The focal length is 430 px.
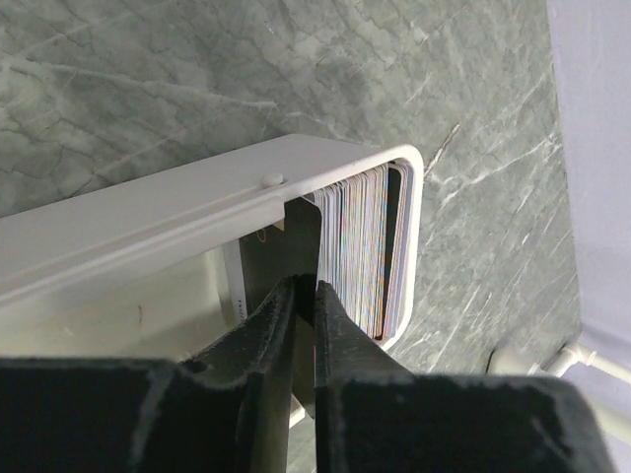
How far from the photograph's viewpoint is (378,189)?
0.509ft

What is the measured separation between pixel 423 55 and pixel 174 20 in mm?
143

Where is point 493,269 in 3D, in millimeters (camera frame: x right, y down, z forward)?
(176, 33, 415)

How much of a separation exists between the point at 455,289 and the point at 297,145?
0.254 meters

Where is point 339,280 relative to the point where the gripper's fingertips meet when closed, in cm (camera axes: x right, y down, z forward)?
(1.1, -0.2, 0.8)

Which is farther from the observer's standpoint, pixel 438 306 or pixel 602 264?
pixel 602 264

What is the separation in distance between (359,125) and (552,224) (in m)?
0.371

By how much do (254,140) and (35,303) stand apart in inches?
4.44

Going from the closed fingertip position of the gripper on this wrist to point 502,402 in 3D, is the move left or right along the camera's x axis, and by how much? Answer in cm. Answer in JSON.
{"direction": "right", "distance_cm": 1.7}

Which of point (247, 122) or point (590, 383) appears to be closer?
point (247, 122)

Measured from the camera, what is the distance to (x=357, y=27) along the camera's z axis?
197 mm

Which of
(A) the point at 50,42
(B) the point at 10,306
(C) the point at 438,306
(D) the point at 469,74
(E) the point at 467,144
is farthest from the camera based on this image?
(C) the point at 438,306

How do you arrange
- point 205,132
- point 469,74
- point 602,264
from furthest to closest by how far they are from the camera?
point 602,264
point 469,74
point 205,132

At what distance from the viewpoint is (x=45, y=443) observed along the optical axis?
0.031 m

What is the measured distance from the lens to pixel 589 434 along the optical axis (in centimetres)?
3.1

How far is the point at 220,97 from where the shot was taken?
0.544ft

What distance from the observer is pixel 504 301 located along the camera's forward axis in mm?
473

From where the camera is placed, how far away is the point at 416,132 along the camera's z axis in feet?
0.837

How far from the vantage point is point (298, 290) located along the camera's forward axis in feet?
0.440

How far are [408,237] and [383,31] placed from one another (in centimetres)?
11.0

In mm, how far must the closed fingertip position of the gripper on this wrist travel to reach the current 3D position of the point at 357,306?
28

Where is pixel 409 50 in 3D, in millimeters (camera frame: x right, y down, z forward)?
(50, -99, 226)

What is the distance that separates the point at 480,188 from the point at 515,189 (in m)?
0.067

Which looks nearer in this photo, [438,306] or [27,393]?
[27,393]

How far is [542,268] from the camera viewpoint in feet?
1.713

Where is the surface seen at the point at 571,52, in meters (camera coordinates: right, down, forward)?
(0.200, -0.144, 0.325)

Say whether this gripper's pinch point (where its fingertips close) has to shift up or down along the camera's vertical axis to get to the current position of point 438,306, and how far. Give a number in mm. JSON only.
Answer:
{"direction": "down", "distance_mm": 42}
